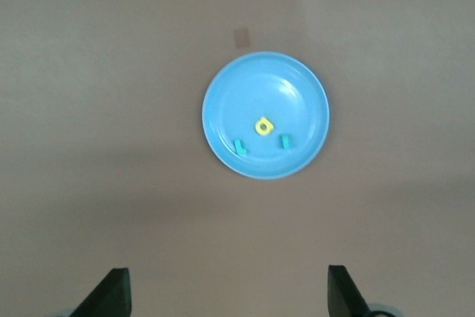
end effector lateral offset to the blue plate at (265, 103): 31 millimetres right
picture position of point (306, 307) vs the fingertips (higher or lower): lower
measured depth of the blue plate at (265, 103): 535 millimetres
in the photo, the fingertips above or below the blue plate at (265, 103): below
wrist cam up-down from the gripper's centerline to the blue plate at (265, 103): 101 millimetres up
